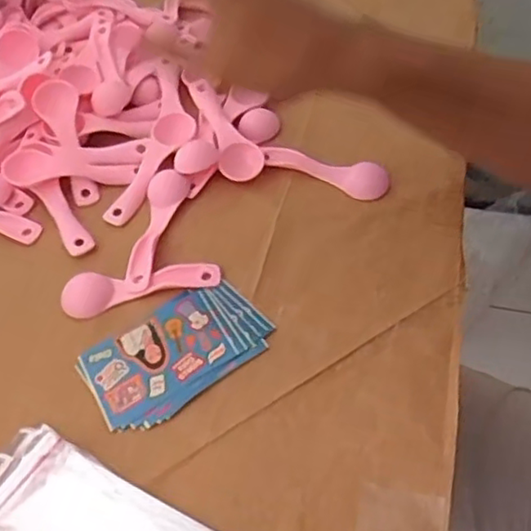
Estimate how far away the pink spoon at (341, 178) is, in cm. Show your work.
Edges: (264, 164), (389, 185)
Physical span across the line of sight ≈ 10.3 cm
Apparent span = √((389 − 264)² + (185 − 164)²) = 127 px
Focal length ≈ 630 px
Distance = focal length × physical span / apparent span = 630 × 10.3 / 127 = 51.1 cm
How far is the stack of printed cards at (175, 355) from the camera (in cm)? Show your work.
Edges: (97, 405), (255, 307)
Physical span across the line of sight ≈ 12.3 cm
Apparent span = √((255 − 97)² + (405 − 307)²) = 186 px
Distance = focal length × physical span / apparent span = 630 × 12.3 / 186 = 41.7 cm
